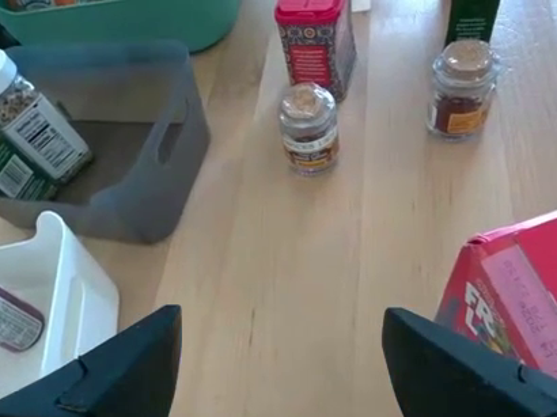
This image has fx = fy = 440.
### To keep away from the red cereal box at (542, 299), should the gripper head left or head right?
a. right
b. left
b

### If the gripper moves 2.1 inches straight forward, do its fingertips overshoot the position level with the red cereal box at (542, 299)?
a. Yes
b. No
a

